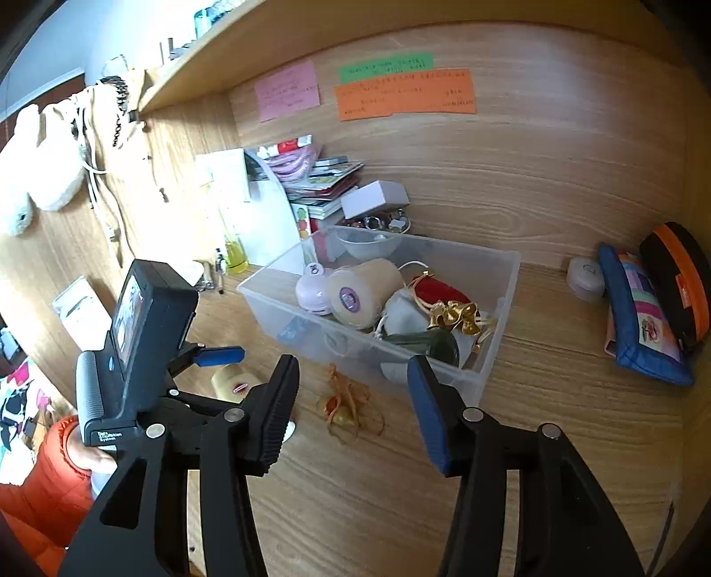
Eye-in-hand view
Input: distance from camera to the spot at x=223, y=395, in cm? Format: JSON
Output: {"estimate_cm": 22.4}
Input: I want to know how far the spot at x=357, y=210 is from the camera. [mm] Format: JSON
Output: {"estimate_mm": 372}
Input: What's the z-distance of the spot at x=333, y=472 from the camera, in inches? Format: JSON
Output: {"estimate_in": 7.1}
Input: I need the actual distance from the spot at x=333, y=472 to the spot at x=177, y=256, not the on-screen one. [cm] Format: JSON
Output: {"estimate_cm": 46.4}
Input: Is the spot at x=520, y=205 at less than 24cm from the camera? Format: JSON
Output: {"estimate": false}
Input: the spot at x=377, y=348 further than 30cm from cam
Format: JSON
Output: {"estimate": false}
